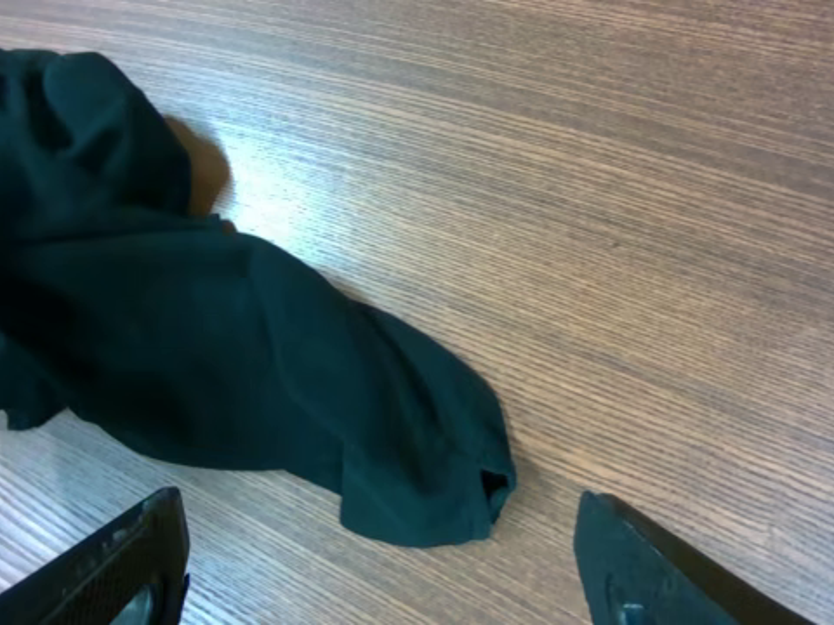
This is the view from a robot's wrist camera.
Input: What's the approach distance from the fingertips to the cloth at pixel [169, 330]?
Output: 6.8 inches
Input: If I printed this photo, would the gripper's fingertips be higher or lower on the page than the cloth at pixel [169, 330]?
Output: lower
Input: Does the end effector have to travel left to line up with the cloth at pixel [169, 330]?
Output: yes
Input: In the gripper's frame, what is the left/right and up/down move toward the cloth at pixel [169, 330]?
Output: left 4.4 inches / down 2.0 inches
